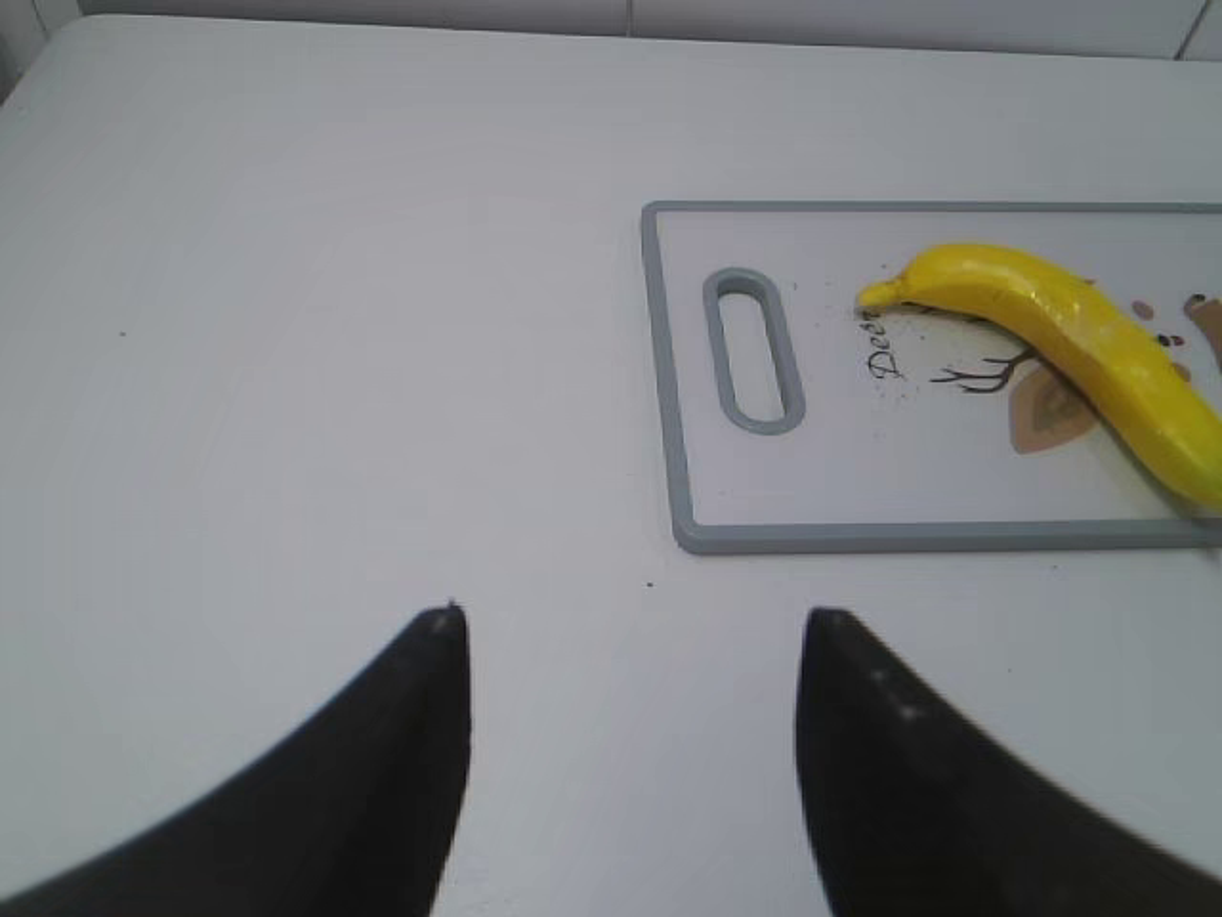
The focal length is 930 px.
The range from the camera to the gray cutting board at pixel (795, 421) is 43.3 cm.
